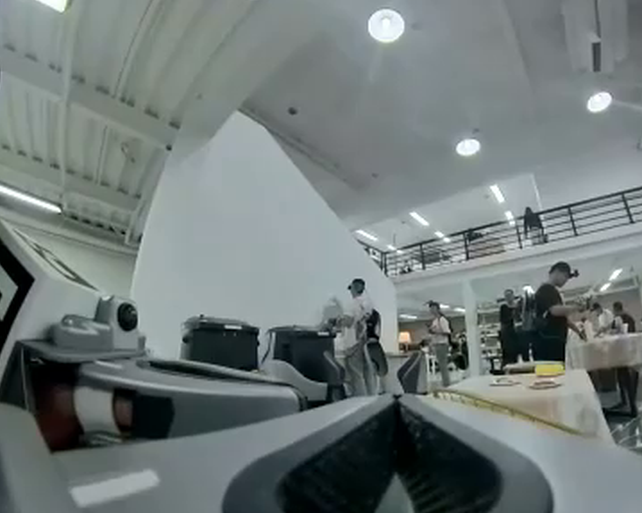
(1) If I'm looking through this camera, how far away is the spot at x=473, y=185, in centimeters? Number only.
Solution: 588.3
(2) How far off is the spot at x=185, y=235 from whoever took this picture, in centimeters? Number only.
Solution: 209.2
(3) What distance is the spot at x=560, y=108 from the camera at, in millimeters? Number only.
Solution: 3582
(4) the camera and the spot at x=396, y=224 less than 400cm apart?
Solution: No
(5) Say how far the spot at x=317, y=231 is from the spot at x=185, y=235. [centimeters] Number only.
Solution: 206.9
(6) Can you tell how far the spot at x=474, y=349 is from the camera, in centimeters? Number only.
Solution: 454.0
